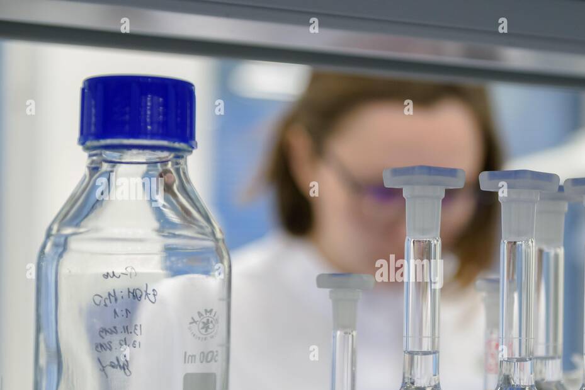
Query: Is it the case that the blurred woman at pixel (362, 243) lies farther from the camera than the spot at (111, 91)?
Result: yep
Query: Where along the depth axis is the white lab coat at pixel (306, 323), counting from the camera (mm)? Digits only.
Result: 1578
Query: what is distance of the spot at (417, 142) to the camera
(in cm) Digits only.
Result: 158.6
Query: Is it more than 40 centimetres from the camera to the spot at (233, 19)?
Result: yep
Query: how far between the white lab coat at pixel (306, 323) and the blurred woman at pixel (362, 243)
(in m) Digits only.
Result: 0.111
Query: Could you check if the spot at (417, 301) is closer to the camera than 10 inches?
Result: nope
